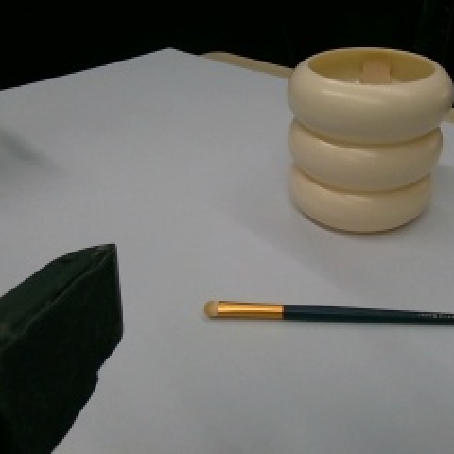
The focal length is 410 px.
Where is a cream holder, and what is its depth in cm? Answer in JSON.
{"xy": [371, 93], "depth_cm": 22.7}
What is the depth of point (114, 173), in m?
0.358
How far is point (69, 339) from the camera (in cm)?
6.9
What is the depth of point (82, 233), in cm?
29.0
